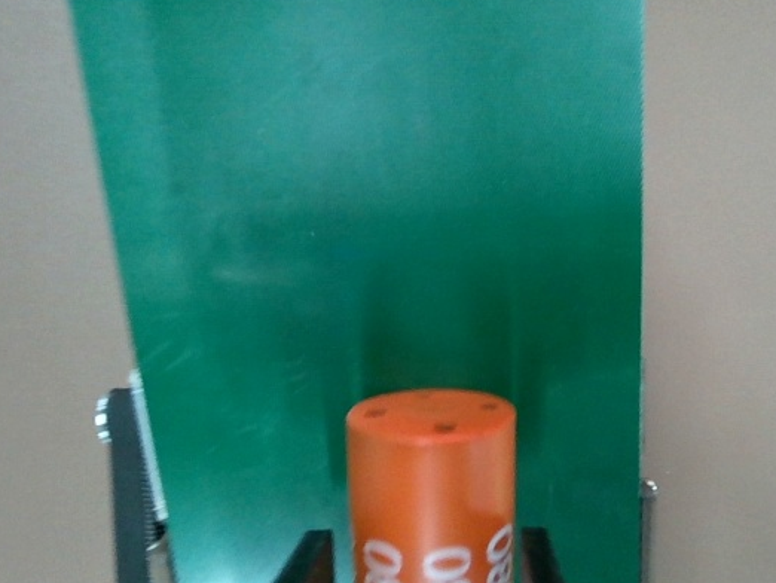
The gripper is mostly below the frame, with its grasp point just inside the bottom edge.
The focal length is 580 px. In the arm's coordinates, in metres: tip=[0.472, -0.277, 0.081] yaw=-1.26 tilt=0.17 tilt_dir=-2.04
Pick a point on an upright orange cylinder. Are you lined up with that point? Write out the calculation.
Upright orange cylinder: pixel (431, 528)
Spot straight below the gripper: (427, 559)
Gap right in the image ≈ 0.000 m
Gap up in the image ≈ 0.025 m
Image right, in the arm's axes = (cos(yaw), sin(yaw)) = (cos(-1.26), sin(-1.26)) = (0.306, -0.952)
Image up, in the arm's axes = (-sin(yaw), cos(yaw)) = (0.952, 0.306)
Move = gap right * image right + gap up * image up = 0.000 * (0.306, -0.952) + 0.025 * (0.952, 0.306) = (0.024, 0.008) m
New position = tip + move = (0.472, -0.277) + (0.024, 0.008) = (0.496, -0.269) m
Distance to move = sqrt(0.024^2 + 0.008^2) = 0.025 m
Lined up (within 0.02 m)? 0.025 >= 0.02, so no
